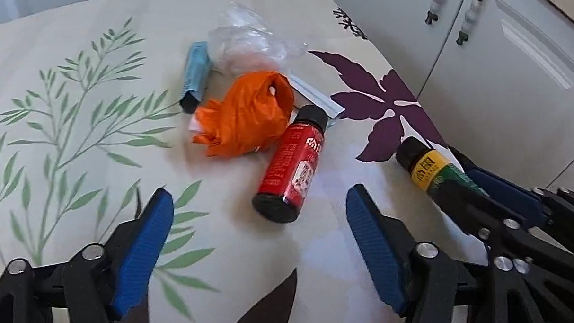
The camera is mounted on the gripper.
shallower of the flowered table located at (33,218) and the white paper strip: The flowered table.
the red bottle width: 22 millimeters.
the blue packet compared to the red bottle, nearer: The red bottle.
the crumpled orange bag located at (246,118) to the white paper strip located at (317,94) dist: 67 millimeters.
